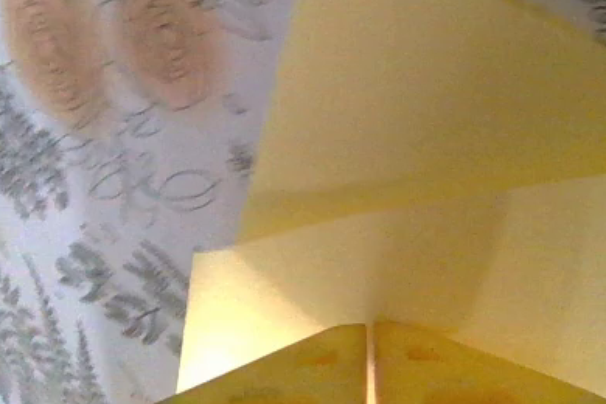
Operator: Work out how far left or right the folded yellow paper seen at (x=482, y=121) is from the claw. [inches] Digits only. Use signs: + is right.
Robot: 0.6
